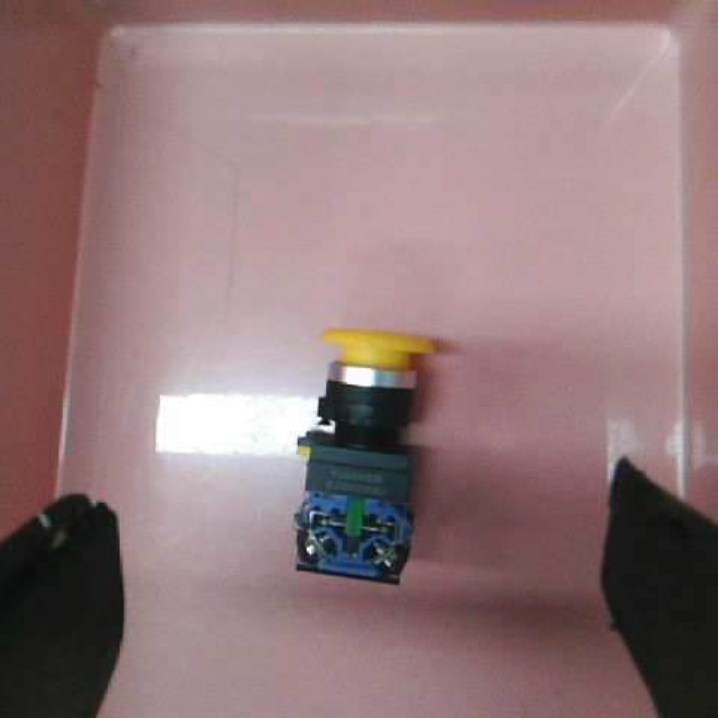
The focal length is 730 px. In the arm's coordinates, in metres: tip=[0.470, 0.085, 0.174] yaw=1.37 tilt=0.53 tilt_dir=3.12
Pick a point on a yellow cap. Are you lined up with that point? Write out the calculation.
Yellow cap: at (365, 347)
Where the gripper would land: (396, 503)
Error right in the picture: about -0.009 m
Error up in the picture: about 0.047 m
Picture right, in the arm's axes = (cos(yaw), sin(yaw)) = (cos(1.37), sin(1.37)) = (0.199, 0.980)
Picture up, in the arm's axes = (-sin(yaw), cos(yaw)) = (-0.980, 0.199)
Move = error right * picture right + error up * picture up = -0.009 * (0.199, 0.980) + 0.047 * (-0.980, 0.199) = (-0.048, 0.001) m
Goal = tip + move = (0.470, 0.085) + (-0.048, 0.001) = (0.422, 0.086) m
Distance to move = sqrt((-0.048)^2 + 0.001^2) = 0.048 m
Lined up (within 0.02 m)? 0.048 >= 0.02, so no
